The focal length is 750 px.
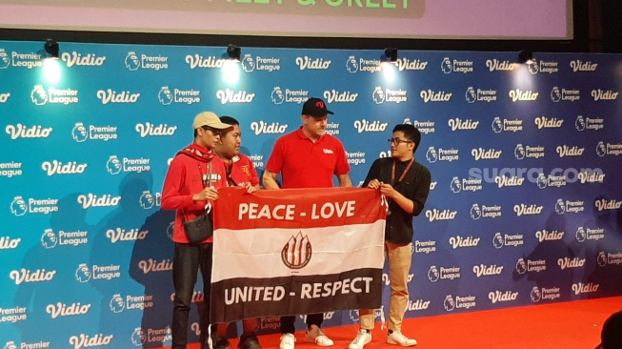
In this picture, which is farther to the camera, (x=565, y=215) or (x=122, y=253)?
(x=565, y=215)

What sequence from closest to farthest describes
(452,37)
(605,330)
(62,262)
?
(605,330) < (62,262) < (452,37)

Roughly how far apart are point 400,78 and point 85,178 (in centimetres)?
271

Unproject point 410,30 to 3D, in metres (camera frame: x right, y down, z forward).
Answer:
(0.86, -1.25, 6.57)

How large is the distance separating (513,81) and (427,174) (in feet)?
6.04

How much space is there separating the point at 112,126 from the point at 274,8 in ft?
5.35

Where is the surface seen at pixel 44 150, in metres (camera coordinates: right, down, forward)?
(-1.93, -0.18, 5.46)

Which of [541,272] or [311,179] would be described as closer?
[311,179]

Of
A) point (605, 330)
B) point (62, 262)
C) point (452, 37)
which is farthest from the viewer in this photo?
point (452, 37)

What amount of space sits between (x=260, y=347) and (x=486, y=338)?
1.75 metres

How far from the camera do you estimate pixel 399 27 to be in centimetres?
654

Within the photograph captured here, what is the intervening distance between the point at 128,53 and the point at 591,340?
4.10 metres

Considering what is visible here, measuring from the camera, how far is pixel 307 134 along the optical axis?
5.56 metres

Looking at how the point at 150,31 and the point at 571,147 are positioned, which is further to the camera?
the point at 571,147

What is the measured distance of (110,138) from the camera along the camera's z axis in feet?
18.5

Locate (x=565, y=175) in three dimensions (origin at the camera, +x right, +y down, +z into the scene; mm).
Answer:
(2336, 13, 6918)

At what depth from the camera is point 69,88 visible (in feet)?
18.1

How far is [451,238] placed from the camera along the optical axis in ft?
21.6

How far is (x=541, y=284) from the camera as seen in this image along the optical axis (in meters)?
6.87

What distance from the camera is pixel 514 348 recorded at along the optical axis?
5480 mm

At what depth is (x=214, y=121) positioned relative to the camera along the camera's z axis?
4965mm

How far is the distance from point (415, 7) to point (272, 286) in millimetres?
2892

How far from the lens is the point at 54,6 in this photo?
5539mm
